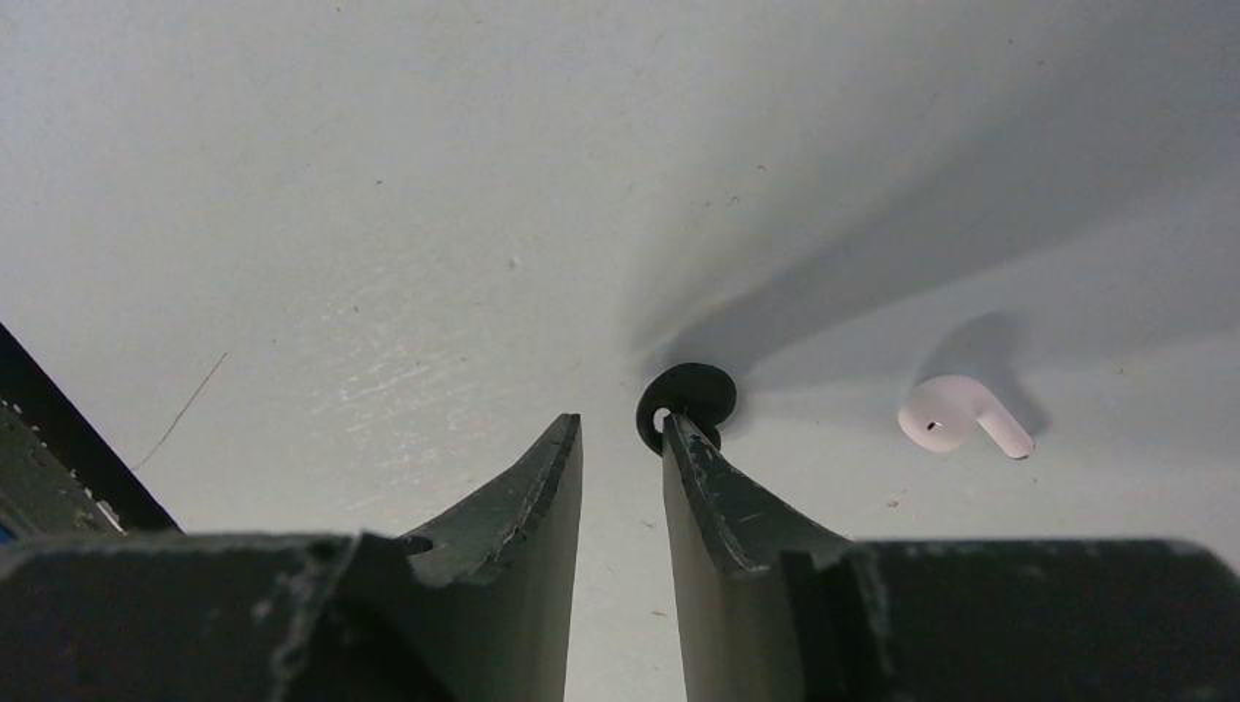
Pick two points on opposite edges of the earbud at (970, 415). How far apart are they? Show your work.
True span: about 2.5 cm
Endpoints: (901, 410), (1014, 419)
Apparent span = sqrt((1014 - 901)^2 + (419 - 410)^2) = 113 px
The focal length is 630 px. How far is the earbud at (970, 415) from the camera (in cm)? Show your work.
Distance = focal length * true span / apparent span = 630 * 2.5 / 113 = 13.9 cm
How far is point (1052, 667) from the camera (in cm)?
3.0
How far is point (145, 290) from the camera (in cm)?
17.9
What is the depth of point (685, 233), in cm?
13.9
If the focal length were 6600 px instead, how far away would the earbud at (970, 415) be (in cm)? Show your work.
Distance = focal length * true span / apparent span = 6600 * 2.5 / 113 = 146.0 cm
